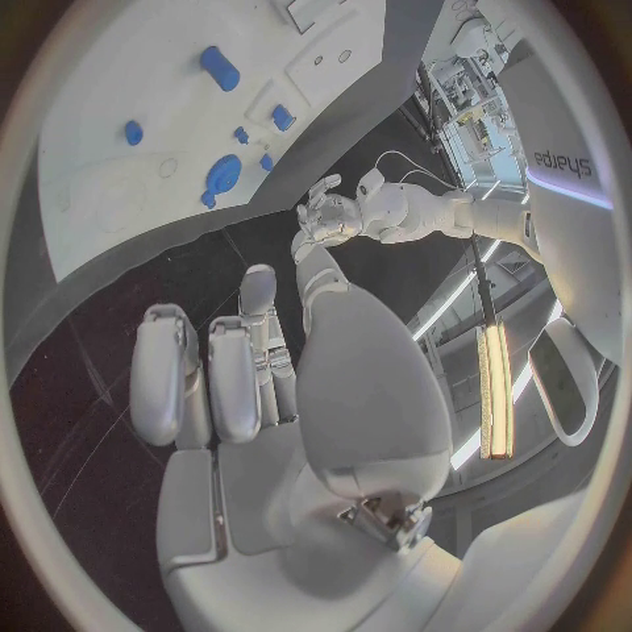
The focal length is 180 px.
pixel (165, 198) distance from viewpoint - 0.164 meters
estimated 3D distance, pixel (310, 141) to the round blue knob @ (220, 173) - 0.252 meters
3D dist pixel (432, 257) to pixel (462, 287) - 1.418 meters
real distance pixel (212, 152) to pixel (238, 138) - 0.038 meters
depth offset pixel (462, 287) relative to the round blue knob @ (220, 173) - 1.724 meters
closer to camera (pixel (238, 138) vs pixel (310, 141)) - pixel (238, 138)
